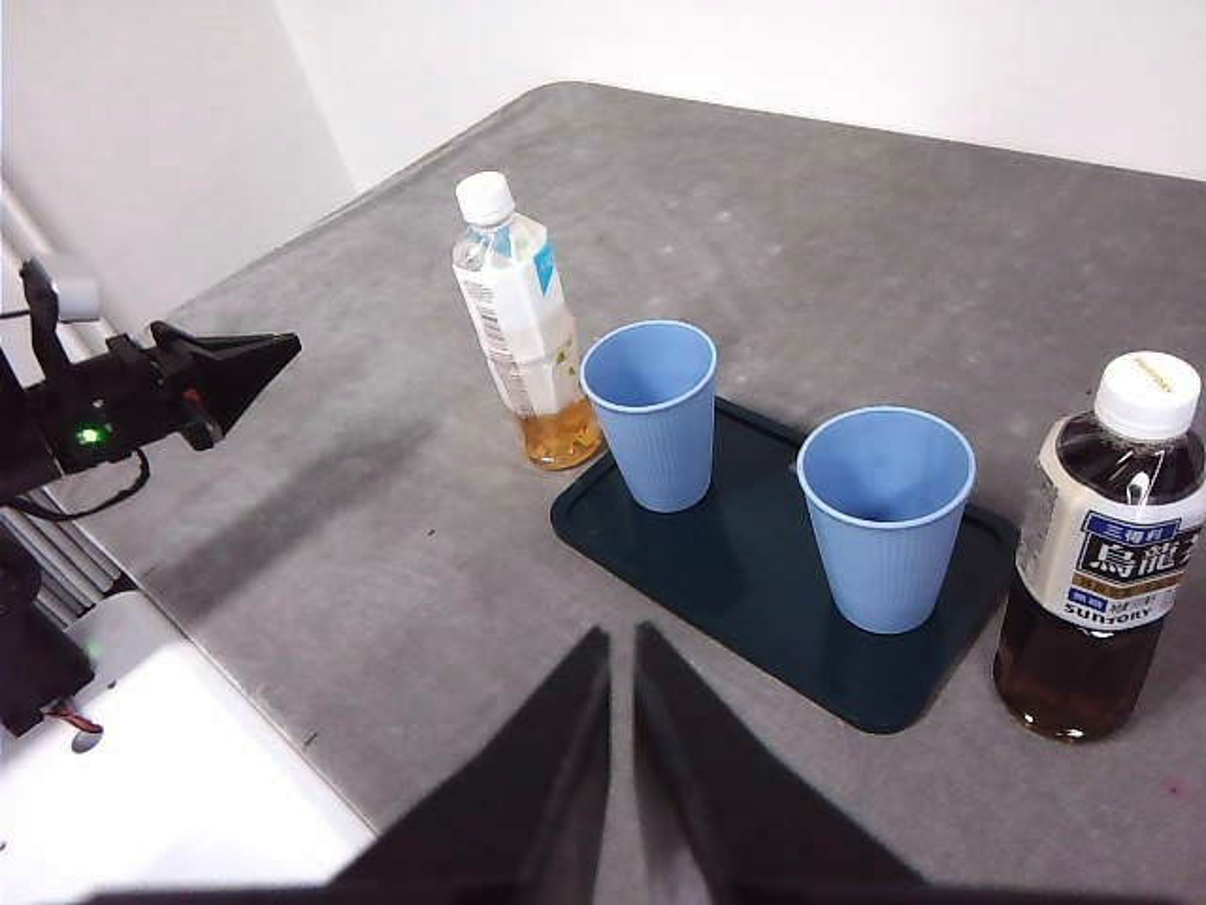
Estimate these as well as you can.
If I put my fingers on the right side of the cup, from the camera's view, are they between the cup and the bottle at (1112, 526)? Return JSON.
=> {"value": "yes"}
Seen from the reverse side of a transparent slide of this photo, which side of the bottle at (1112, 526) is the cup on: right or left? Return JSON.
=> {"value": "right"}
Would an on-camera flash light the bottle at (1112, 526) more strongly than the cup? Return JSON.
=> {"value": "yes"}
